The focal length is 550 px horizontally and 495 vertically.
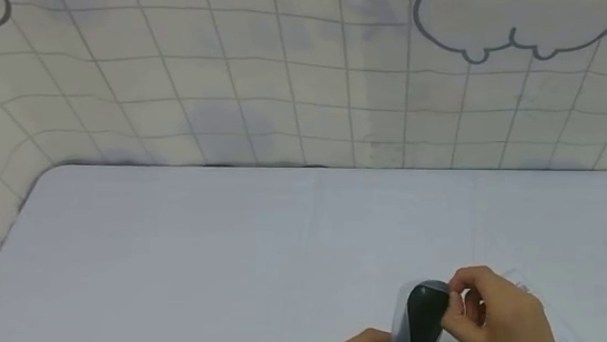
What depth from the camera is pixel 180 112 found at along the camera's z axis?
2.472 ft

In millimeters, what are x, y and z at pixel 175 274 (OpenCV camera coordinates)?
(-147, 138, 729)

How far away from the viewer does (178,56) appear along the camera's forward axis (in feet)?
2.196

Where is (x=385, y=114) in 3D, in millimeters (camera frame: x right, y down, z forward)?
(102, -78, 687)

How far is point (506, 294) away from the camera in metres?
0.449

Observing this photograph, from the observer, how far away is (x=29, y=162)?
836mm

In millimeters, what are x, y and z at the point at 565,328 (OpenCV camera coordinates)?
(297, 202, 593)

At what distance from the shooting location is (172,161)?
33.29 inches

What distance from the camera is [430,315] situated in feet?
1.639

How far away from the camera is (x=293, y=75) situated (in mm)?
657

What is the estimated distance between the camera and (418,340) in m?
0.505

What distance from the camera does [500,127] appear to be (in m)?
0.678
